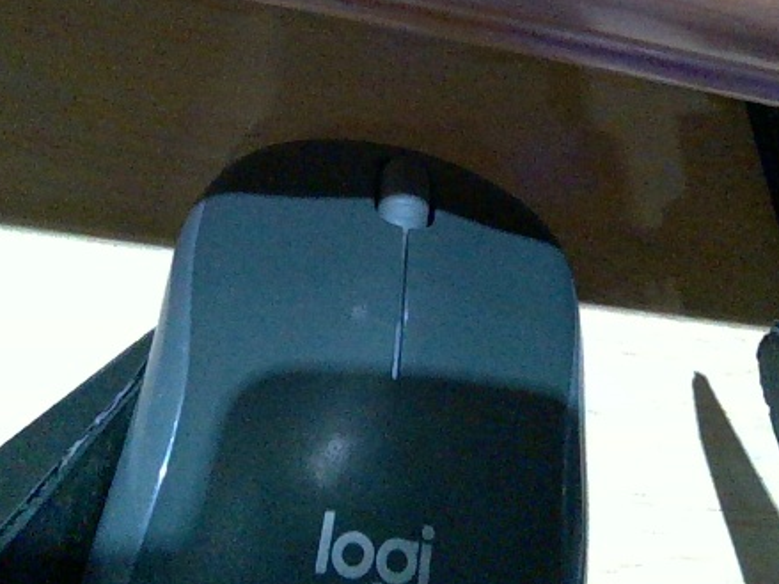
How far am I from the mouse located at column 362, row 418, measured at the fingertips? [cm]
Approx. 2.5 cm
